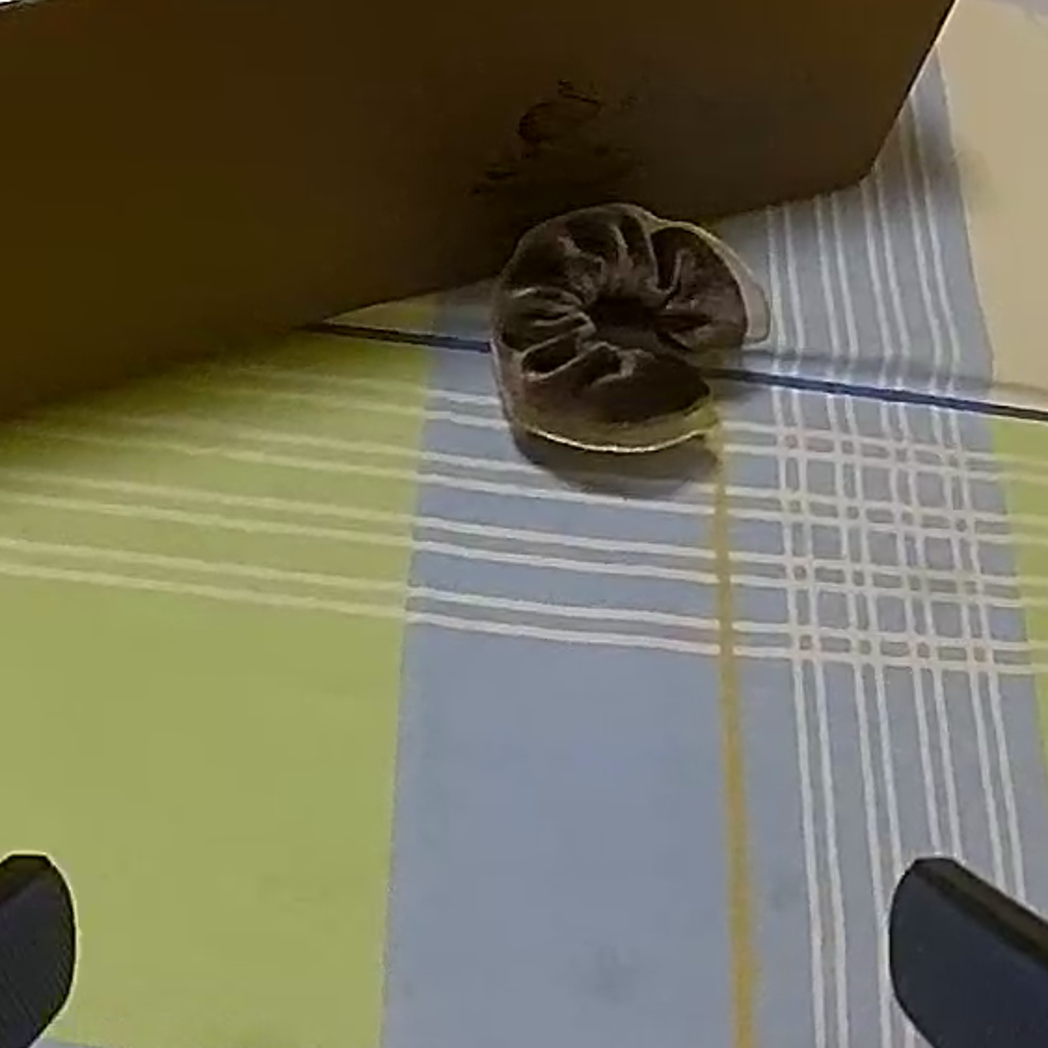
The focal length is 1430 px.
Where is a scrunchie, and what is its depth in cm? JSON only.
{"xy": [618, 347], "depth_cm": 28.9}
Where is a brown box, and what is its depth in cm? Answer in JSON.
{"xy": [185, 214], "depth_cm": 25.5}
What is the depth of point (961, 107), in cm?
38.3
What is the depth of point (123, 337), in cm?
28.2
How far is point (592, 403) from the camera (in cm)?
29.1
